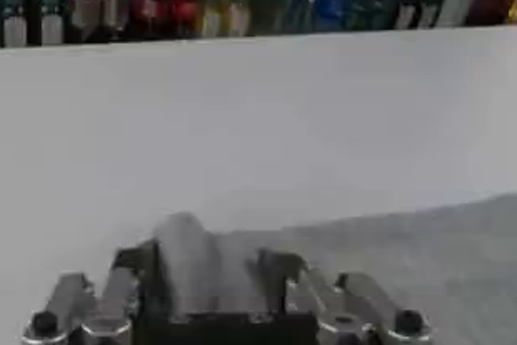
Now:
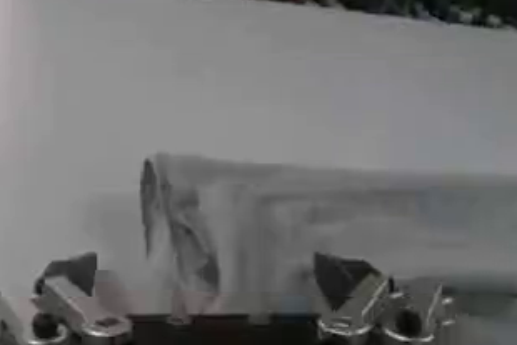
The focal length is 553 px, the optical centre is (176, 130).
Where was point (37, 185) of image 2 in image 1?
out of view
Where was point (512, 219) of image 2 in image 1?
out of view
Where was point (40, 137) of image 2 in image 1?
out of view
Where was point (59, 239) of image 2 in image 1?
out of view
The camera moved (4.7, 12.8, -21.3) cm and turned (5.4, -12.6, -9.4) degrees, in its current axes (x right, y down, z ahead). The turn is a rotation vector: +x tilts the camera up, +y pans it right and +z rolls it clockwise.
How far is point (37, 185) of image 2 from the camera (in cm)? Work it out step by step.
In image 1: out of view, so can't triangulate
Estimated depth ~ 27.9 cm
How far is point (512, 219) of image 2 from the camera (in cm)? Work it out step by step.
In image 1: out of view, so can't triangulate
Estimated depth ~ 30.5 cm
